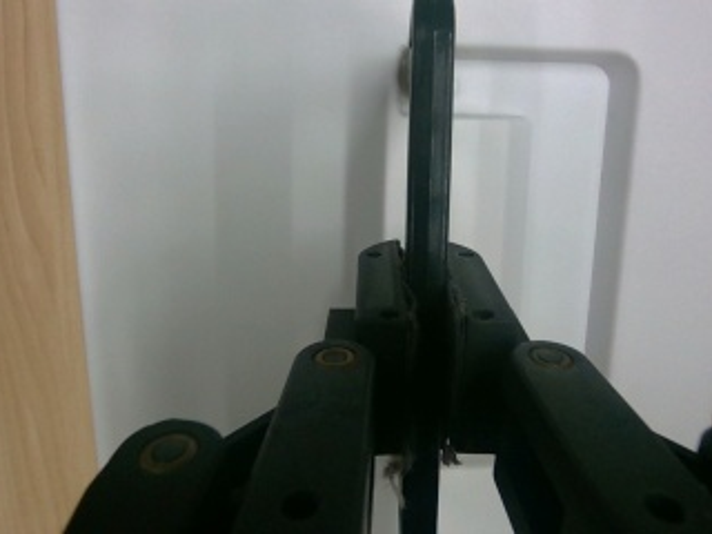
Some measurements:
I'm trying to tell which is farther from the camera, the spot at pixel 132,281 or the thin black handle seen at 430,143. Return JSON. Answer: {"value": "spot at pixel 132,281"}
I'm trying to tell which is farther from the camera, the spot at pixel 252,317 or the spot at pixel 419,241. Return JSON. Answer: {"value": "spot at pixel 252,317"}
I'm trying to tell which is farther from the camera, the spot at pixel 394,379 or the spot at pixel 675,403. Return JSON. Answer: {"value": "spot at pixel 675,403"}
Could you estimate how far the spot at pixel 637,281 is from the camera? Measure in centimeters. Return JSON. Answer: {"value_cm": 28.7}
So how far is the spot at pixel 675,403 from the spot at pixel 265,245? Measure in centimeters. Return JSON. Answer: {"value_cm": 27.7}
